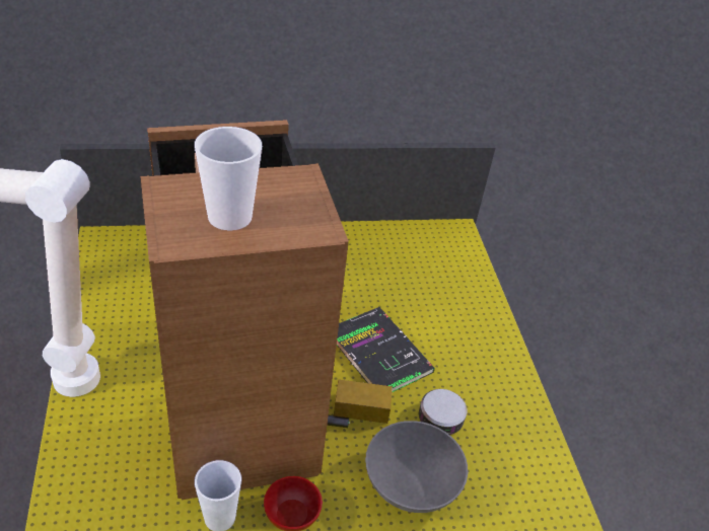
Q1. Which one is closer to the lens, the book @ x=381, y=351 or the bowl @ x=292, y=504, in this image?
A1. the bowl

Q2. Depth reading at the can @ x=443, y=410? Round it. Spell it out.
A2. one hundred thirty-five centimetres

Q3. The bowl @ x=292, y=504 and the can @ x=443, y=410: distance? Round it. Spell it out.
A3. thirty-two centimetres

